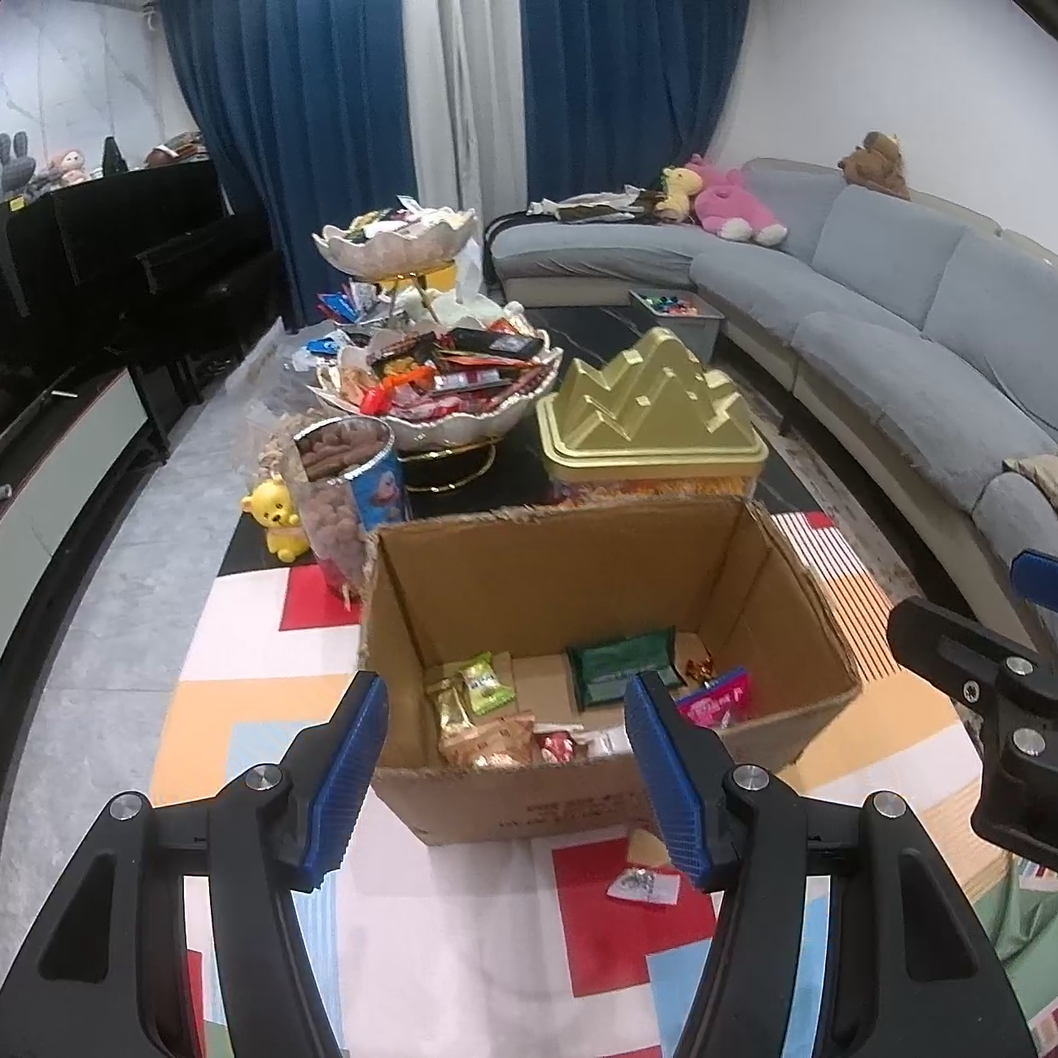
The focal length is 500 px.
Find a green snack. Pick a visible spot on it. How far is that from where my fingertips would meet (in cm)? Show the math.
Where the fingertips would meet: at (505, 683), depth ≈ 13.1 cm
Green snack: at (604, 666), depth ≈ 35.6 cm
Forward = object depth - fingertip depth = 35.6 - 13.1 = 22.5 cm
Right of the fingertips ≈ 7.2 cm
Down from the fingertips ≈ 4.9 cm
Straight-line distance = sqrt(forward^2 + right^2 + down^2) = sqrt(22.5^2 + 7.2^2 + 4.9^2) = 24.1 cm
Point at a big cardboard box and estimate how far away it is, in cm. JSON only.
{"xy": [527, 582], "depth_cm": 32.0}
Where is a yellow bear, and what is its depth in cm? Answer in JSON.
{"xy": [269, 504], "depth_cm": 44.8}
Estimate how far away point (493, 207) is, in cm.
210.0
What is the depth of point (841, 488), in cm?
113.7
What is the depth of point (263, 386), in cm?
50.3
